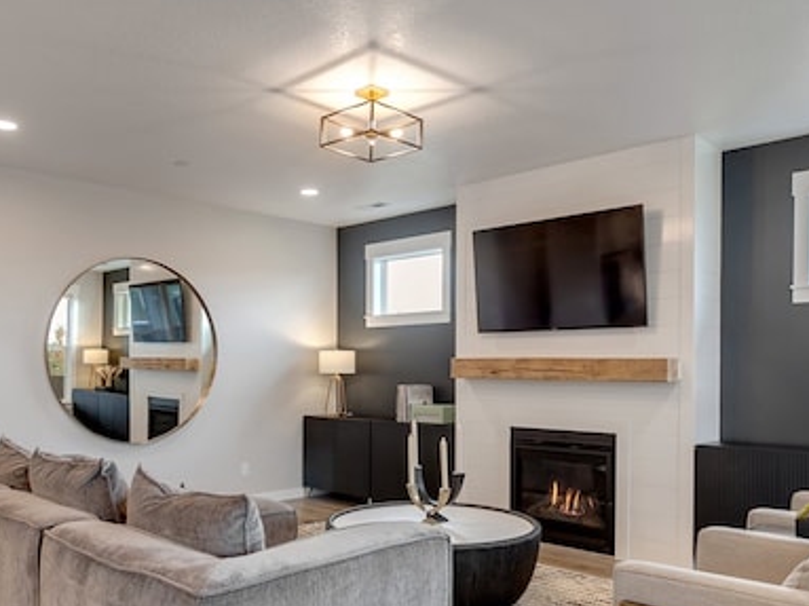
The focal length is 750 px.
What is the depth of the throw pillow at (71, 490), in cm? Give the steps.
Opposite edges: (27, 478), (126, 493)
Actual size ≈ 38.9 cm
Apparent size = √((126 − 27)² + (493 − 478)²) = 100 px
Distance from the camera = focal length × actual size / apparent size = 750 × 38.9 / 100 = 291.8 cm
